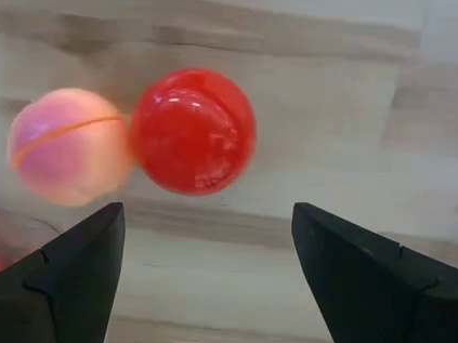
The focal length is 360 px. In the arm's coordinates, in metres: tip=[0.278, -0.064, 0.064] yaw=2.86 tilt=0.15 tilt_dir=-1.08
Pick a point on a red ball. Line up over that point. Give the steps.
Red ball: at (194, 120)
Spot straight below the gripper: (220, 182)
Error right in the image ≈ -0.011 m
Error up in the image ≈ 0.025 m
Image right, in the arm's axes = (cos(yaw), sin(yaw)) = (cos(2.86), sin(2.86)) = (-0.961, 0.278)
Image up, in the arm's axes = (-sin(yaw), cos(yaw)) = (-0.278, -0.961)
Move = error right × image right + error up × image up = -0.011 × (-0.961, 0.278) + 0.025 × (-0.278, -0.961) = (0.004, -0.027) m
Target = tip + move = (0.278, -0.064) + (0.004, -0.027) = (0.282, -0.091) m
Distance to move = √(0.004² + (-0.027)²) = 0.027 m
Lined up before moving (within 0.02 m)? 0.027 ≥ 0.02, so no
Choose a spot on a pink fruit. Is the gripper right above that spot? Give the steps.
Pink fruit: at (69, 154)
Spot straight below the gripper: (220, 182)
Error right in the image ≈ -0.061 m
Error up in the image ≈ 0.012 m
Image right, in the arm's axes = (cos(yaw), sin(yaw)) = (cos(2.86), sin(2.86)) = (-0.961, 0.278)
Image up, in the arm's axes = (-sin(yaw), cos(yaw)) = (-0.278, -0.961)
Move = error right × image right + error up × image up = -0.061 × (-0.961, 0.278) + 0.012 × (-0.278, -0.961) = (0.055, -0.028) m
Target = tip + move = (0.278, -0.064) + (0.055, -0.028) = (0.333, -0.092) m
Distance to move = √(0.055² + (-0.028)²) = 0.062 m
Lined up (within 0.02 m)? 0.062 ≥ 0.02, so no
